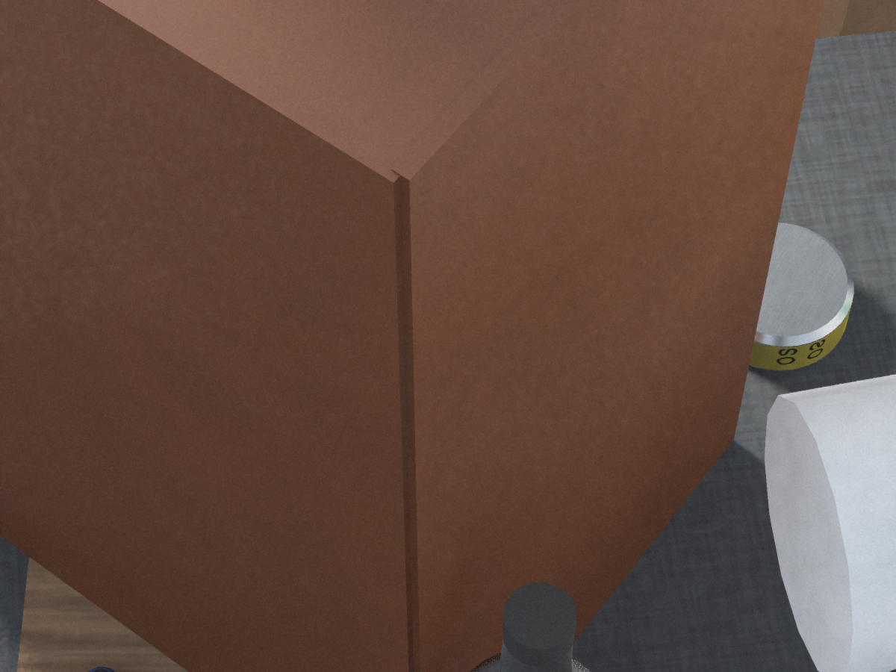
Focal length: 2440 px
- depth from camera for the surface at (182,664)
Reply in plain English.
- That's 131 cm.
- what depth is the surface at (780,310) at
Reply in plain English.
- About 139 cm.
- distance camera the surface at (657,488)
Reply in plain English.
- 129 cm or so.
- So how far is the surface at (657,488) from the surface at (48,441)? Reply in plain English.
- They're about 32 cm apart.
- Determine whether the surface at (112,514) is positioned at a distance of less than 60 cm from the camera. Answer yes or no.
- no
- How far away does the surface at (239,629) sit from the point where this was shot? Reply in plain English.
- The surface at (239,629) sits about 120 cm away.
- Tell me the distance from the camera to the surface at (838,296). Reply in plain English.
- Maybe 139 cm.
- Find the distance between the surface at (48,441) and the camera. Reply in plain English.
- It's about 118 cm away.
